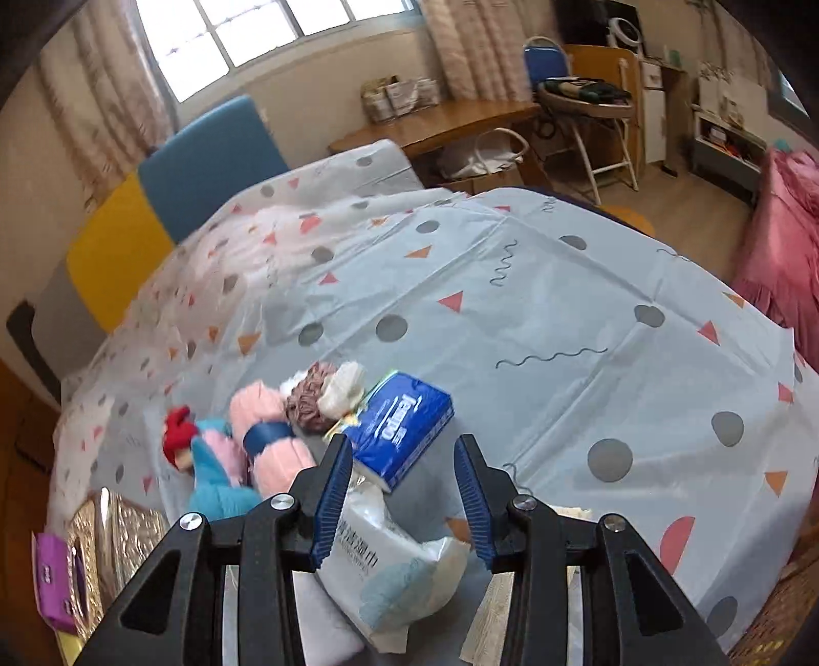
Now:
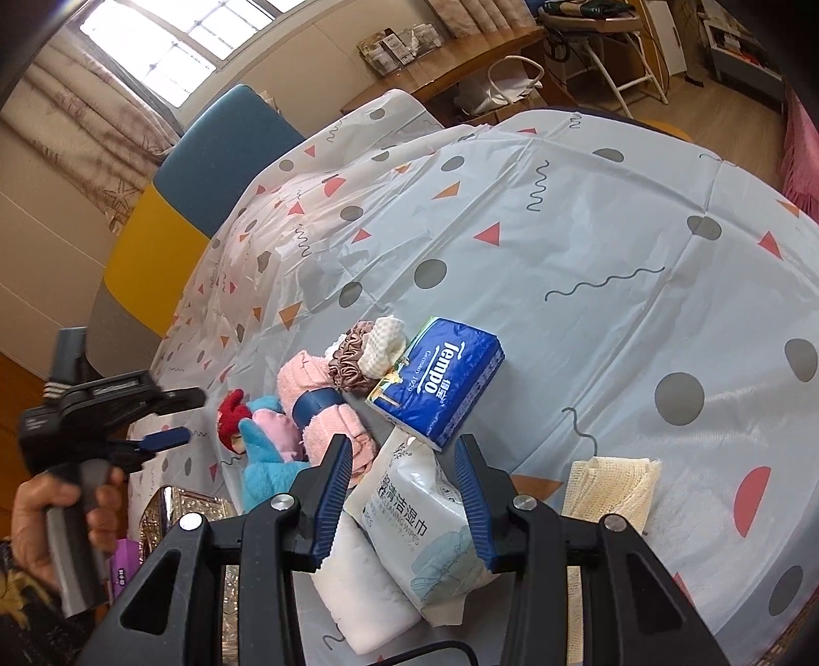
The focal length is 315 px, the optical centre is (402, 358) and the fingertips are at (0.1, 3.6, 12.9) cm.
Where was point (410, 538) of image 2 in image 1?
[360, 568]
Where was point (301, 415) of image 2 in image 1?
[253, 442]
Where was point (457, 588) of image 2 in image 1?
[403, 618]
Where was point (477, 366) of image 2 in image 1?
[431, 419]
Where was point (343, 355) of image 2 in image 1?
[303, 392]
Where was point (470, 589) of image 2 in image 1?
[414, 620]
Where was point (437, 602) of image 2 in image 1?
[384, 630]
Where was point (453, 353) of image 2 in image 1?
[410, 405]
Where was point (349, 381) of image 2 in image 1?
[307, 418]
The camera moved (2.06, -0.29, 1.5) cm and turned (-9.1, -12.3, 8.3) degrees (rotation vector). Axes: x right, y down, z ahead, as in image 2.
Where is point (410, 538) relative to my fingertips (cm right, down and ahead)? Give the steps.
Same point in image 1: (360, 568)
Lens distortion: too large to triangulate
Depth by eye ~ 14.6 cm
Right of the camera ~ 0.5 cm
Down from the camera ~ 9.5 cm
Offset = (right, down, depth) - fingertips = (0.5, 9.5, 14.6) - (0.1, 3.6, 12.9) = (0.4, 5.9, 1.7) cm
Is that point where the fingertips would close? no
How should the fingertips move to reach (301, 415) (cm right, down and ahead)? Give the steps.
Same point in image 1: (253, 442)
Lens distortion: too large to triangulate
Depth by eye ~ 23.3 cm
Right of the camera ~ -7.8 cm
Down from the camera ~ 4.4 cm
Offset = (right, down, depth) - fingertips = (-7.8, 4.4, 23.3) - (0.1, 3.6, 12.9) = (-7.9, 0.8, 10.4) cm
Is that point where the fingertips would close? no
